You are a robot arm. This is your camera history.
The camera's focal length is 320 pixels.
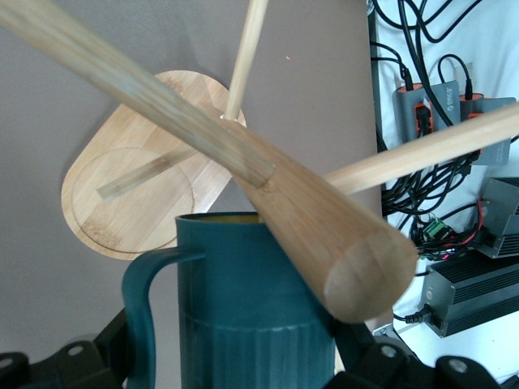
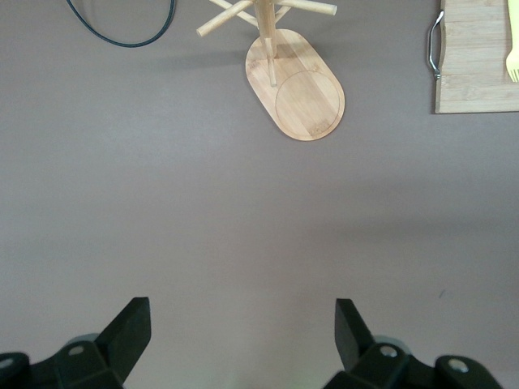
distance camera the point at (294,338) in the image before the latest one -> about 0.117 metres
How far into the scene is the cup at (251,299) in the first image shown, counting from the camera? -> about 0.112 metres
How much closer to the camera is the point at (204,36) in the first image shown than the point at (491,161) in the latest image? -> 0.294 metres
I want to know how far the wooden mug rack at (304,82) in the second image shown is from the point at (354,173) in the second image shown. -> about 0.198 metres
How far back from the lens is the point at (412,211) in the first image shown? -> about 0.457 metres
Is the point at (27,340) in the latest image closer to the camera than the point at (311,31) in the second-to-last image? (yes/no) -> no
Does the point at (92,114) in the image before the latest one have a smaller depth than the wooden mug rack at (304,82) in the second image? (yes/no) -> yes
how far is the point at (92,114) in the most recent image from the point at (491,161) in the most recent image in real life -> about 0.782 metres
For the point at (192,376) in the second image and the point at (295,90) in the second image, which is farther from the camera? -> the point at (192,376) in the second image
